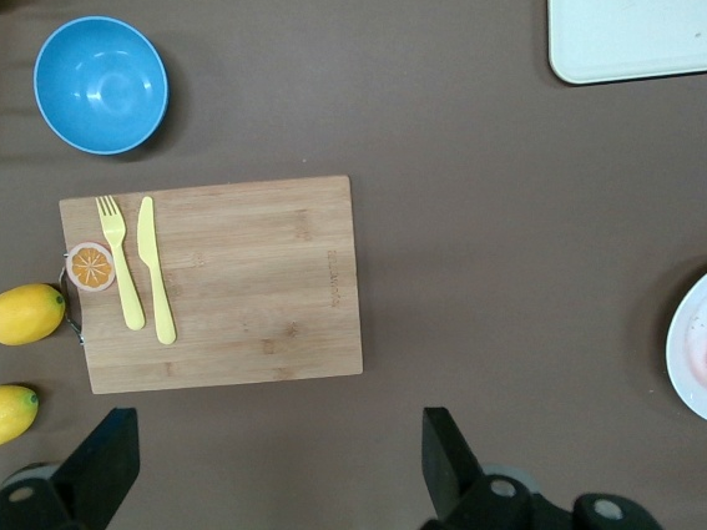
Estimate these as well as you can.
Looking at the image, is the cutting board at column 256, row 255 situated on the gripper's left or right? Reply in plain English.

To grasp the cutting board at column 256, row 255, the jaws have to slide left.

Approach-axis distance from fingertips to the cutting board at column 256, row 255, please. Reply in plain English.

The cutting board at column 256, row 255 lies ahead of the gripper tips, along the gripper axis, by 39.2cm.

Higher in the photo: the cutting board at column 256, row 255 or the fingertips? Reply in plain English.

The cutting board at column 256, row 255 is higher in the photo.

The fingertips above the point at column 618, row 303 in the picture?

No.

